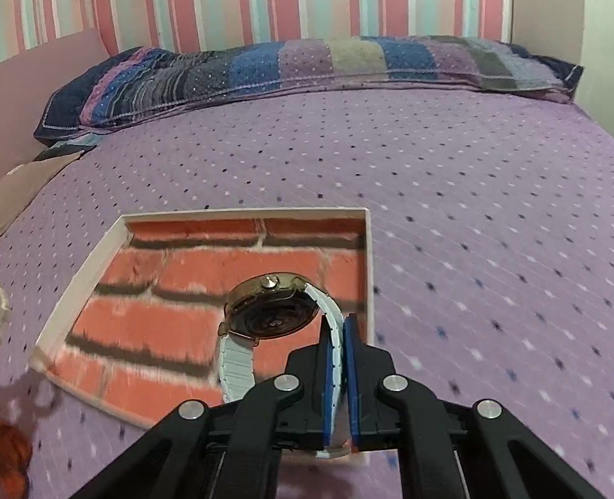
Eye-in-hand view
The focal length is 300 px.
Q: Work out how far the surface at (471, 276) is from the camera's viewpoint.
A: About 0.271 meters.
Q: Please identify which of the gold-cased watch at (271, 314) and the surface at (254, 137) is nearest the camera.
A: The gold-cased watch at (271, 314).
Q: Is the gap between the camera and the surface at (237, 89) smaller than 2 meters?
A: Yes.
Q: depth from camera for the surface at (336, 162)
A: About 0.458 meters.
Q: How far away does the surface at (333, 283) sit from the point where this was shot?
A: About 0.286 meters.
